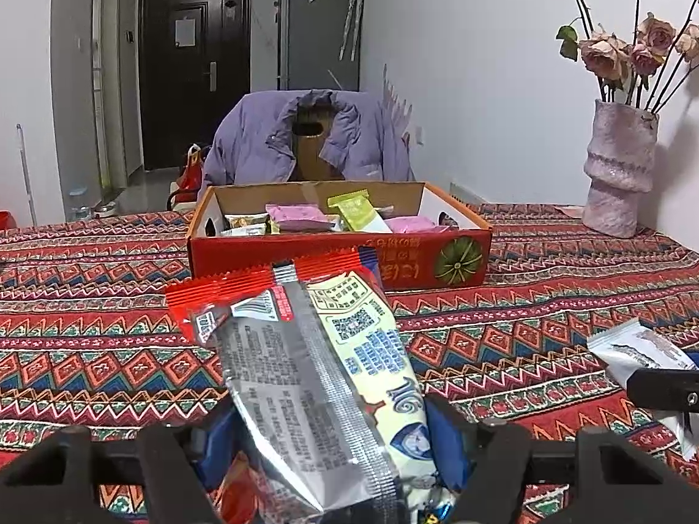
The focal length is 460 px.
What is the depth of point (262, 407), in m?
0.132
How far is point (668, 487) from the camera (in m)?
0.059
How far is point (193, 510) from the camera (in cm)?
6.6
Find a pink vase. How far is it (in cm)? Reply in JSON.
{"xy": [623, 134], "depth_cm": 62.6}
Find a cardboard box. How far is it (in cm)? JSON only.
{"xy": [453, 259], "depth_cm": 48.7}
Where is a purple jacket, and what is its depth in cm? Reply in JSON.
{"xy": [253, 142], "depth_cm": 128.2}
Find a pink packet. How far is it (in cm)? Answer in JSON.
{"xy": [290, 217], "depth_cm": 59.3}
